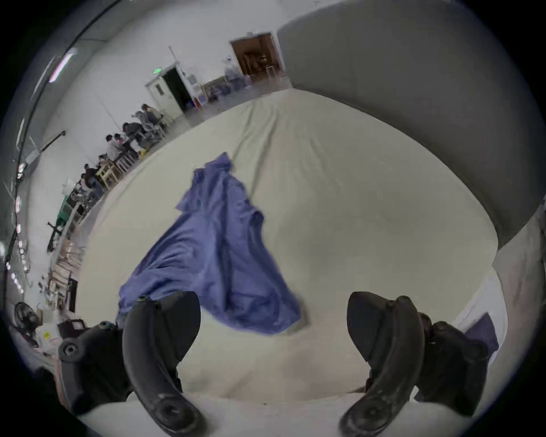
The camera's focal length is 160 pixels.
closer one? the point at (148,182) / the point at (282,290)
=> point at (282,290)
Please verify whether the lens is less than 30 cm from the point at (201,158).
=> No
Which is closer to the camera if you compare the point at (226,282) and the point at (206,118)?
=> point at (226,282)
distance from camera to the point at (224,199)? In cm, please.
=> 39.3
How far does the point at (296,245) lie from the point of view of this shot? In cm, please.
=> 29.2
